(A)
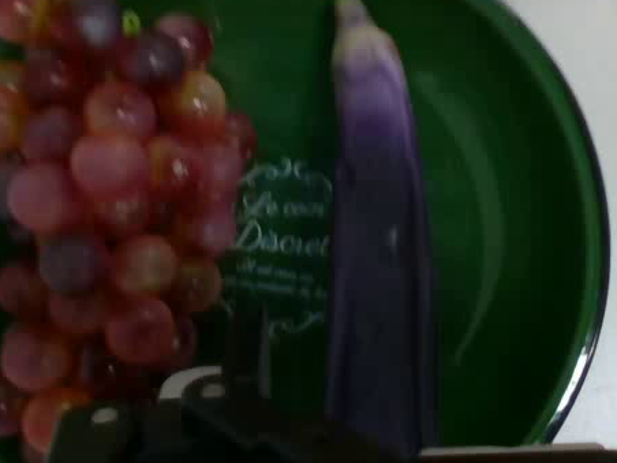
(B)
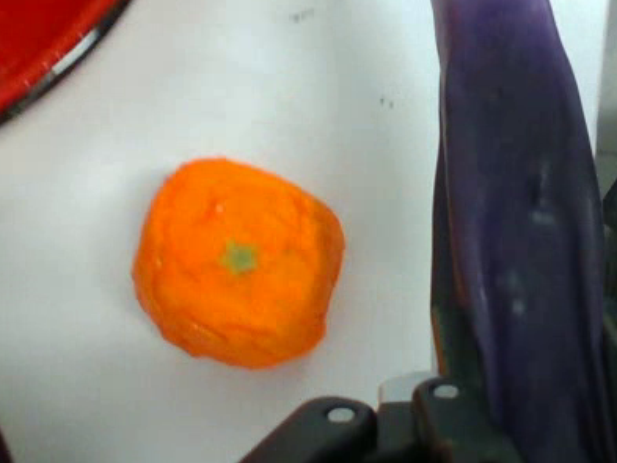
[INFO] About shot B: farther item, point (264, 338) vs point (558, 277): point (264, 338)
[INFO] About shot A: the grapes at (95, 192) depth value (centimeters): 23.7
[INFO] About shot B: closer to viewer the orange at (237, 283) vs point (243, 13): orange at (237, 283)
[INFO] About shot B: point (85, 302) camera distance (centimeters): 29.8
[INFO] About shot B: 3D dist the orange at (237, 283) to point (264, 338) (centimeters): 1.8
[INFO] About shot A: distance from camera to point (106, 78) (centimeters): 25.5
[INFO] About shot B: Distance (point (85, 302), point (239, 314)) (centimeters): 6.2
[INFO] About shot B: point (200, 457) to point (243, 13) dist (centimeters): 14.5
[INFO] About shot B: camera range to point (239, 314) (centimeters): 26.1
